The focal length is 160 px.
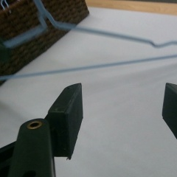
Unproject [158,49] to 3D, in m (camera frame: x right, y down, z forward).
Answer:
(0.141, -0.079, 0.306)

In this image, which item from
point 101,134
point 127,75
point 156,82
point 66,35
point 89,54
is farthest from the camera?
point 66,35

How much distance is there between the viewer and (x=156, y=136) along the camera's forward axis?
8.00 inches

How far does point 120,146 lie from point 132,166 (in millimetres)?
29

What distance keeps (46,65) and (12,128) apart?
156 millimetres

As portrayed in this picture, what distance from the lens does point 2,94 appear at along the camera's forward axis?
0.360 meters

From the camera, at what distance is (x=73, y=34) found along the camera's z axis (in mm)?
435

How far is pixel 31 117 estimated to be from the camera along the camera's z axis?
29.5 centimetres

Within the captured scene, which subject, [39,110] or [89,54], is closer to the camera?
[39,110]

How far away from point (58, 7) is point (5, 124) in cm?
29.4

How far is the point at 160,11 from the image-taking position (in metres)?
0.428

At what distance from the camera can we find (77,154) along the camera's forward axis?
8.84 inches

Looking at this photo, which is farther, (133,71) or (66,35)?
(66,35)

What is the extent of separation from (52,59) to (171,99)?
340mm

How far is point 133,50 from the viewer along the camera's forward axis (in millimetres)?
326

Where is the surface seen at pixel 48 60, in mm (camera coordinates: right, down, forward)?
(-93, -65, 392)

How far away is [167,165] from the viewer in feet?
0.586

